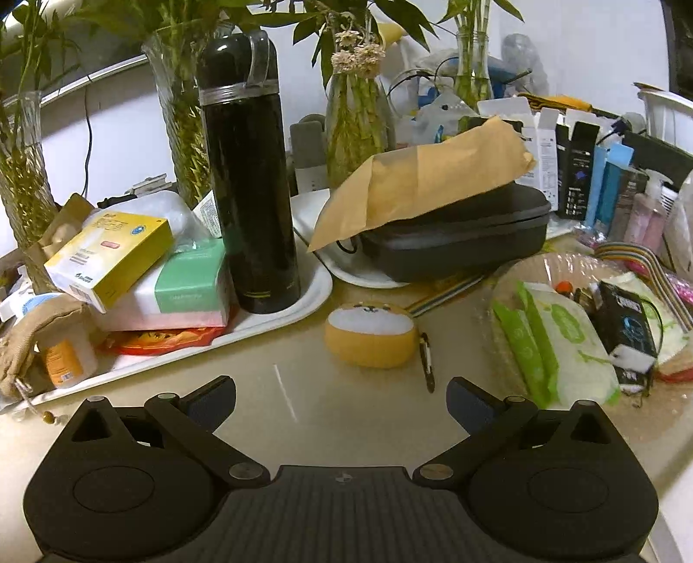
Input: Give me the range from the camera to the yellow box at (x=108, y=256). Report lengths in millimetres.
Output: 220
Input: closest to cam between the brown envelope at (x=429, y=178) and the yellow dog-face pouch at (x=368, y=334)?
Output: yellow dog-face pouch
Input: In terms of depth, which comes first from the camera: the white tray at (x=312, y=290) or the green tissue pack at (x=182, y=290)?
Output: green tissue pack
Input: Which is nearer to us in this shot, the spot at pixel (x=330, y=164) or the black case at (x=459, y=234)?
Output: black case at (x=459, y=234)
Input: Tell me the distance from the camera to the spot at pixel (x=458, y=231). Report lengths in millimetres.
Output: 259
Input: What's the depth to the tall black thermos at (x=249, y=182)? Report lengths in millimetres.
Output: 231
Input: So which is further, the spot at pixel (x=464, y=187) or the spot at pixel (x=296, y=158)?
Output: spot at pixel (x=296, y=158)
Input: Can you estimate how far the yellow dog-face pouch at (x=368, y=334) is from the tall black thermos at (x=249, y=182)? Report lengths in millimetres.
Output: 144
